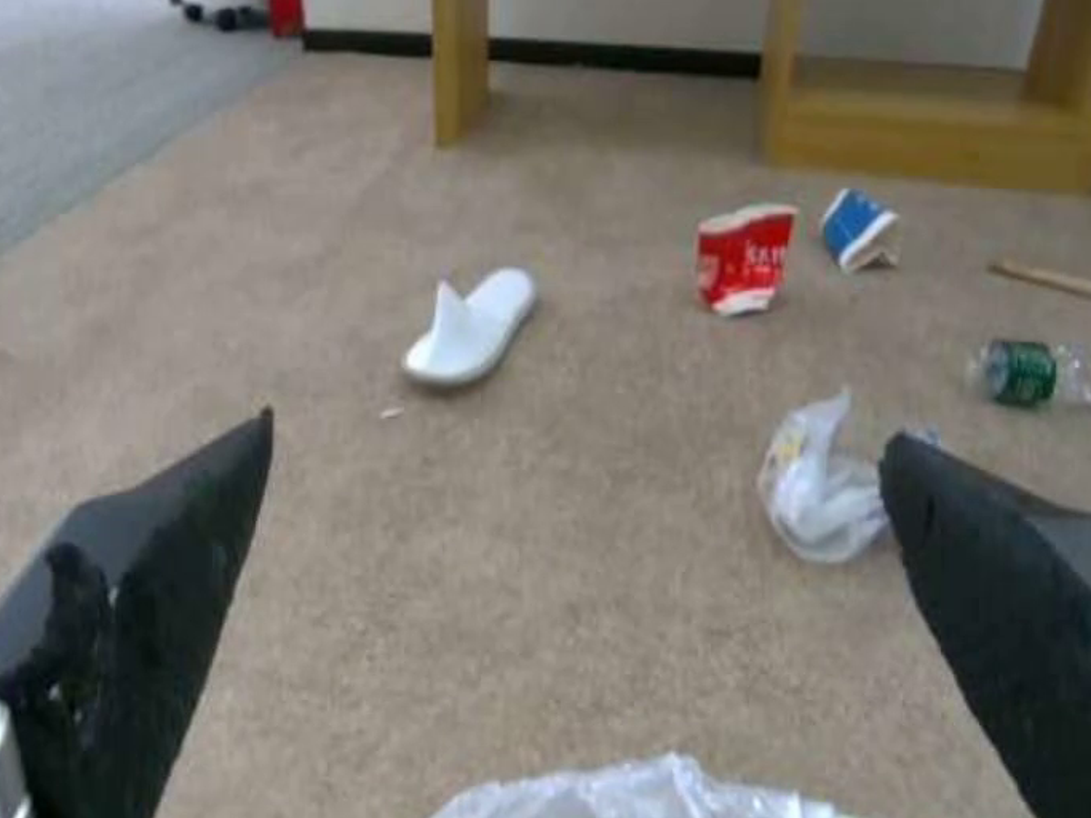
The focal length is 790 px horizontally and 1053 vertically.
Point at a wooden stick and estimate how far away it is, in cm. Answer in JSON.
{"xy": [1080, 286], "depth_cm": 112.2}
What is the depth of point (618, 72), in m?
2.017
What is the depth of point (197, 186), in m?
1.408
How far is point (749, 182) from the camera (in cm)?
143.7
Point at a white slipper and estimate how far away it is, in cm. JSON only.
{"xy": [464, 347], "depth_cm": 93.4}
